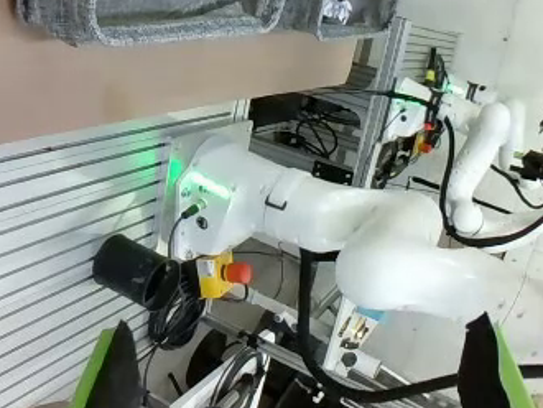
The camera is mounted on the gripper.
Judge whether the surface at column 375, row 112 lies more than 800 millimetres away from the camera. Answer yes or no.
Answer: yes
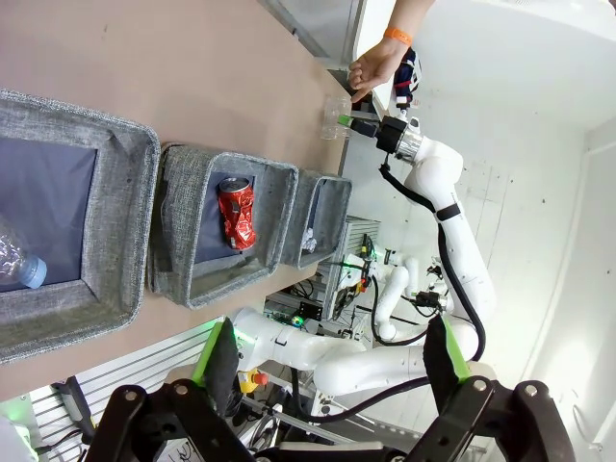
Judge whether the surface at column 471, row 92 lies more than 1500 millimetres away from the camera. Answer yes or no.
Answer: yes
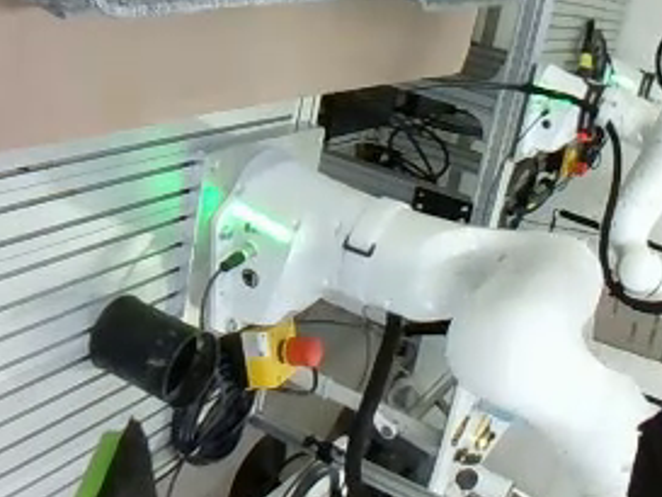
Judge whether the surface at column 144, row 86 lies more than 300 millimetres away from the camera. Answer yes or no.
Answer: yes
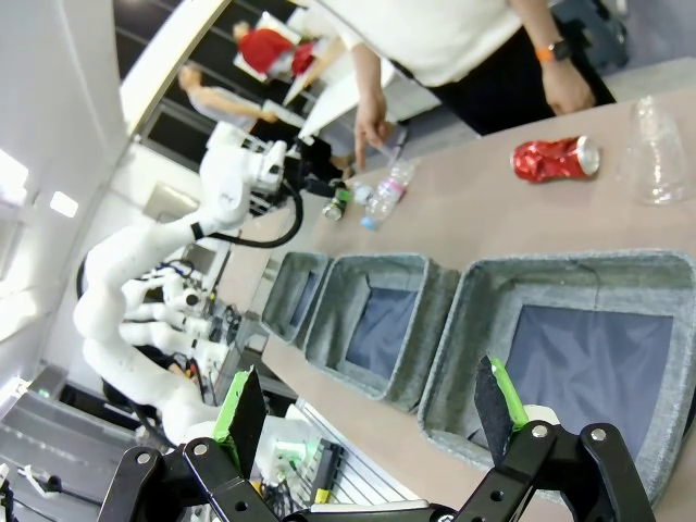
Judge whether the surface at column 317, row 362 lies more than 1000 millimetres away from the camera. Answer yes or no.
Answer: no
